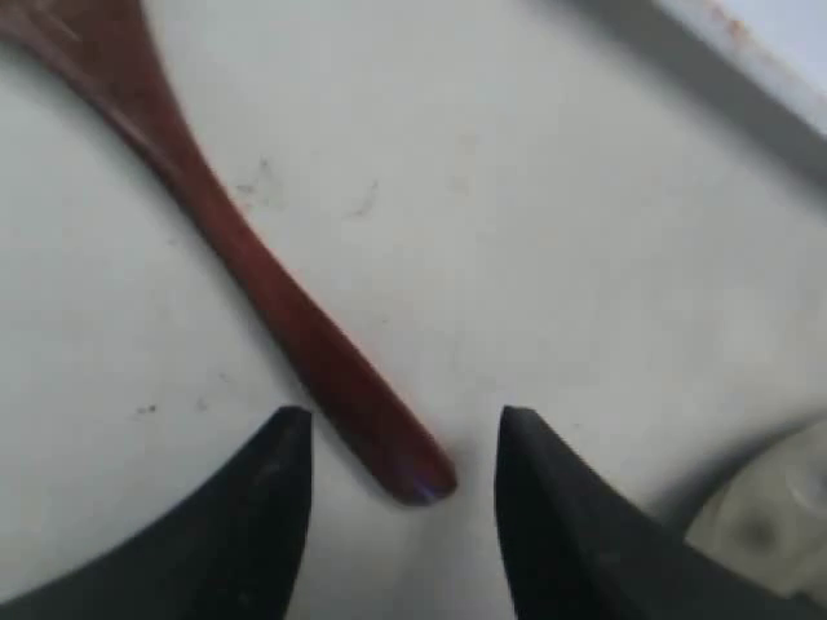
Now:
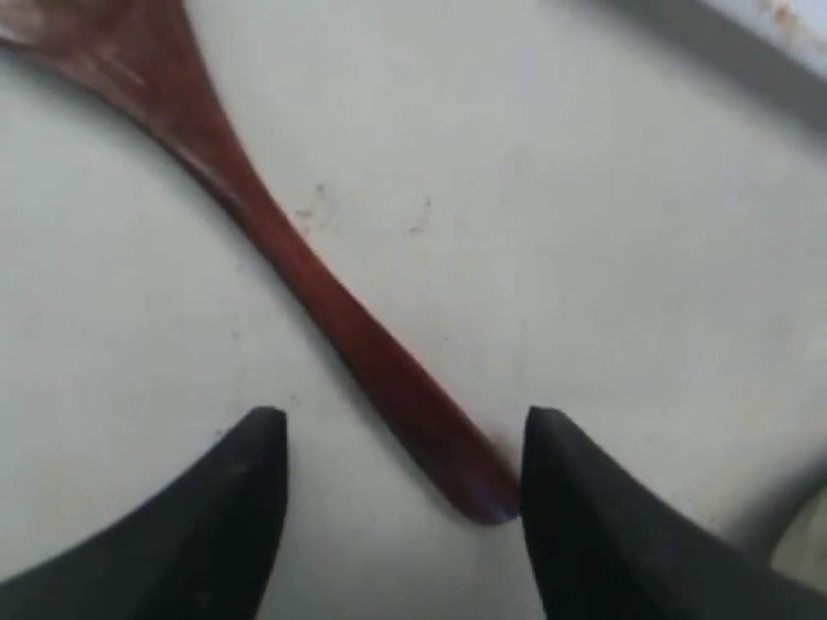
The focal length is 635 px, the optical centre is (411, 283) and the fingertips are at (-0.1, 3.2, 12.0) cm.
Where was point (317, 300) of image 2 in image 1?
[254, 279]
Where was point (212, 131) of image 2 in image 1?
[151, 95]
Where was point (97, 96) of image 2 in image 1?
[26, 48]
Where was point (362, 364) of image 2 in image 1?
[296, 345]
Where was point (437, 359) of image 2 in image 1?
[372, 342]
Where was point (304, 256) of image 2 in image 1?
[243, 234]
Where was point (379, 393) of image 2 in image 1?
[311, 374]
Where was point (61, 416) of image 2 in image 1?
out of view
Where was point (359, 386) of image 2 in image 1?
[292, 366]
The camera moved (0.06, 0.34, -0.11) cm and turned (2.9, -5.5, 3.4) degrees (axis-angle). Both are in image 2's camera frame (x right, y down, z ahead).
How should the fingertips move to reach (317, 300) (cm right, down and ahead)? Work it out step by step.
In image 1: (254, 279)
Lens distortion: small
Corrected for the turn = (254, 279) rotated by (-2.9, 5.5, -3.4) degrees = (318, 318)
Parallax in y = 318 − 300 = 18 px
Pixels from centre = 318 − 283 = 35 px
Depth = (focal length × move down − pixels from centre × move ahead) / parallax = (635 × 0.34 − 35 × (-0.11)) / 18 = (215.9 − (-3.85)) / 18 = 219.75 / 18 = 12.2 cm
Right of the camera = (x − centre x) × depth / focal length = (317 − 411) × 12.2 / 635 = -1.8 cm
Down from the camera = (y − centre y) × depth / focal length = (300 − 283) × 12.2 / 635 = 0.3 cm
Offset = (right, down, depth) − fingertips = (-1.8, 0.3, 12.2) − (-0.1, 3.2, 12.0) = (-1.7, -2.9, 0.2) cm
Is that point where the fingertips would close? no
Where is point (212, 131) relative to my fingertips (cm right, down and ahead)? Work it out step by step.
In image 1: (151, 95)
Lens distortion: small
Corrected for the turn = (151, 95) rotated by (-2.9, 5.5, -3.4) degrees = (213, 148)
Parallax in y = 148 − 131 = 17 px
Pixels from centre = 148 − 283 = -135 px
Depth = (focal length × move down − pixels from centre × move ahead) / parallax = (635 × 0.34 − (-135) × (-0.11)) / 17 = (215.9 − 14.85) / 17 = 201.05 / 17 = 11.8 cm
Right of the camera = (x − centre x) × depth / focal length = (212 − 411) × 11.8 / 635 = -3.7 cm
Down from the camera = (y − centre y) × depth / focal length = (131 − 283) × 11.8 / 635 = -2.8 cm
Offset = (right, down, depth) − fingertips = (-3.7, -2.8, 11.8) − (-0.1, 3.2, 12.0) = (-3.6, -6.0, -0.2) cm
Is that point where the fingertips would close? no
